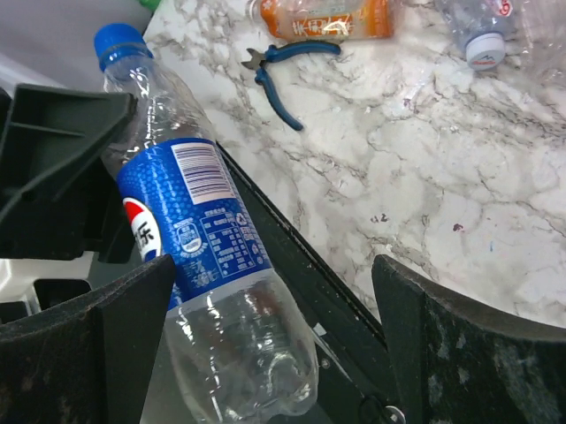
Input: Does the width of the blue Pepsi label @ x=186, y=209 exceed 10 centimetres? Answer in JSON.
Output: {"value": false}
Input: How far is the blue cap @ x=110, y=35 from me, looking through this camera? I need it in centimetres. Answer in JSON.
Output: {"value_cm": 19.9}
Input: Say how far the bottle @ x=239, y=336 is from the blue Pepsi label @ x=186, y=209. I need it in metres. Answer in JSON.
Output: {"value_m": 0.062}
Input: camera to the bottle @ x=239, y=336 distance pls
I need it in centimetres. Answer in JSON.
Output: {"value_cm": 15.3}
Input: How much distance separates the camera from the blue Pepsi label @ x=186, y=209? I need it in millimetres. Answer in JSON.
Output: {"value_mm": 161}
